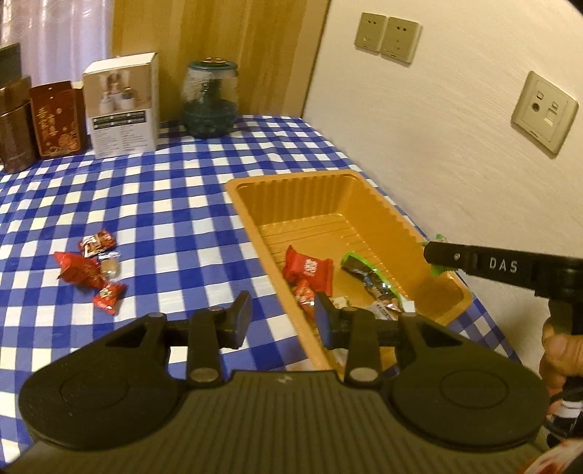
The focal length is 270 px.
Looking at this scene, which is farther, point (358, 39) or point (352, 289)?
point (358, 39)

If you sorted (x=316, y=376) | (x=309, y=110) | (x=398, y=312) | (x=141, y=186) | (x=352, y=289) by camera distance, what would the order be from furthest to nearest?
(x=309, y=110)
(x=141, y=186)
(x=352, y=289)
(x=398, y=312)
(x=316, y=376)

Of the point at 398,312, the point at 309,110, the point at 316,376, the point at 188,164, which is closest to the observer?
the point at 316,376

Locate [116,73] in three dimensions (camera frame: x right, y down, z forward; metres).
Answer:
(-0.287, -0.272, 0.347)

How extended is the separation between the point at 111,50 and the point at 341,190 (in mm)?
563

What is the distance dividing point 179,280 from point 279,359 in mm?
142

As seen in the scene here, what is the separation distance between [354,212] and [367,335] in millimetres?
348

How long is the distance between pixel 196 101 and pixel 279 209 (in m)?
0.298

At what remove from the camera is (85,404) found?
39mm

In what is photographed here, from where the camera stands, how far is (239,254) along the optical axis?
340 millimetres

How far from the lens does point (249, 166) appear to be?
493mm

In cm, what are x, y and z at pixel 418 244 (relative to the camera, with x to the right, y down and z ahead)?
(17.5, 1.8, 31.8)

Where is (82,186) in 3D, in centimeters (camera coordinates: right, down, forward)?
(-34.9, -7.6, 37.6)

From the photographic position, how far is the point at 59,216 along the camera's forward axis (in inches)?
12.54

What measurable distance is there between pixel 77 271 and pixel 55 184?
0.872 ft

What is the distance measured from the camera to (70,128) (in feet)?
1.296

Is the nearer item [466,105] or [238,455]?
[238,455]

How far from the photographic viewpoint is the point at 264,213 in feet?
1.224

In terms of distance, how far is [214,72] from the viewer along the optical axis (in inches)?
17.65

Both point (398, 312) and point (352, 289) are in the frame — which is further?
point (352, 289)

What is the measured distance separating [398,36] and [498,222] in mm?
372

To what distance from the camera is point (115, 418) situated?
0.127 feet

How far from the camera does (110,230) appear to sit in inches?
12.86
